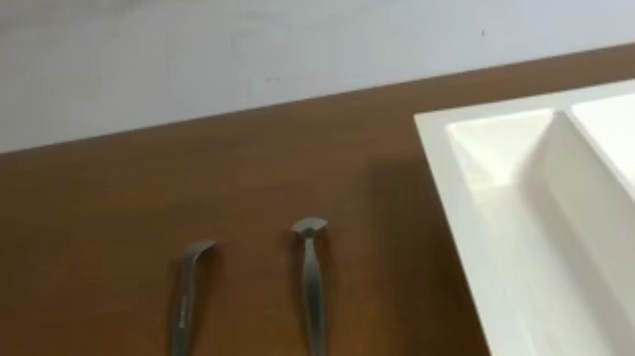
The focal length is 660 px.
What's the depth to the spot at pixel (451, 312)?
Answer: ~13.5 inches
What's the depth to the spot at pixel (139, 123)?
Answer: ~24.8 inches
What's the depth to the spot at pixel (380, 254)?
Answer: ~15.6 inches
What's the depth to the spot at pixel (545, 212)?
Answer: ~15.9 inches
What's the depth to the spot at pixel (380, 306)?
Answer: ~14.0 inches
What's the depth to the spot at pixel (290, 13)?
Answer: ~23.0 inches
